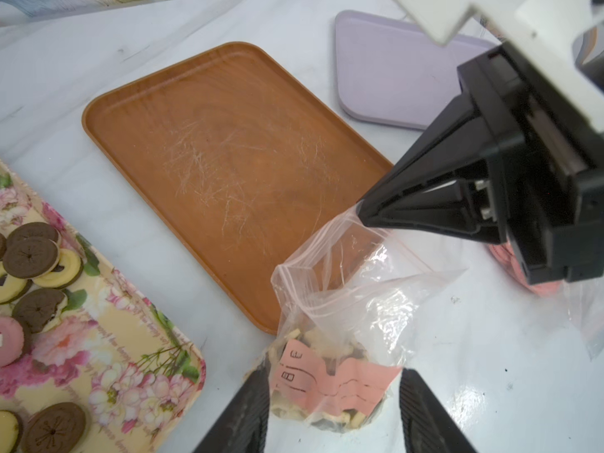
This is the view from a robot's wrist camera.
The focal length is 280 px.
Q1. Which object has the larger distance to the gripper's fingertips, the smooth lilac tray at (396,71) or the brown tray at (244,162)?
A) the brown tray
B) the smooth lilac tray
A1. B) the smooth lilac tray

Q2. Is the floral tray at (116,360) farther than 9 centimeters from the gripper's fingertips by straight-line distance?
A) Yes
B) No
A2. A) Yes

